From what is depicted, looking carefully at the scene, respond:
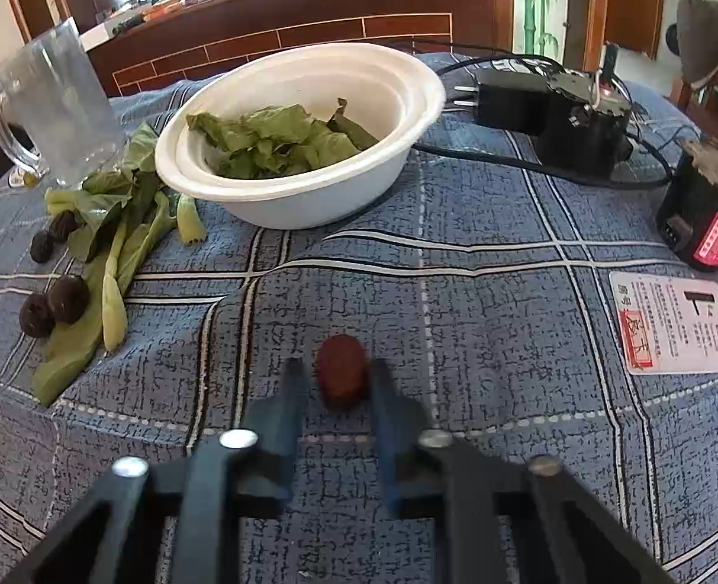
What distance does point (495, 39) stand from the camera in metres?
0.650

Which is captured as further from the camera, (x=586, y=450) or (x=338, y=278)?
(x=338, y=278)

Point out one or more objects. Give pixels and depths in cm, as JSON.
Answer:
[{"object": "small wrinkled red date", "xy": [341, 371], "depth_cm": 11.8}, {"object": "blue plaid-clothed bench", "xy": [489, 289], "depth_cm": 14.6}]

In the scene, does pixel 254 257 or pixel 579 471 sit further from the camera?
pixel 254 257

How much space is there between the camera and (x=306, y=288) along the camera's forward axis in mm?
149

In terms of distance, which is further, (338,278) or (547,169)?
(547,169)

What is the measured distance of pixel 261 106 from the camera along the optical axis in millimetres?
192

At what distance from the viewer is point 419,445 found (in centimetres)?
7.8

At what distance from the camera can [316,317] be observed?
14.3 centimetres

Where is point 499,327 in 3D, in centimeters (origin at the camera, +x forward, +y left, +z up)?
(13.5, -5.5, -1.4)

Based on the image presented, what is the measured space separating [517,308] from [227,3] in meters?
0.890

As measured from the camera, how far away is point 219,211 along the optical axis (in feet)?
0.647

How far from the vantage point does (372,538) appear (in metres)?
0.096

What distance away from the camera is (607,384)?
4.47 inches

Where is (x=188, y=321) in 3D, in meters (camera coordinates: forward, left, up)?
(0.145, 0.073, -0.013)

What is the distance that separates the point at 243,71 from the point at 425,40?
67.6cm

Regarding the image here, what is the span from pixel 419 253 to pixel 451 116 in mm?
133

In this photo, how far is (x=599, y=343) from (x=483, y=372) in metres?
0.053
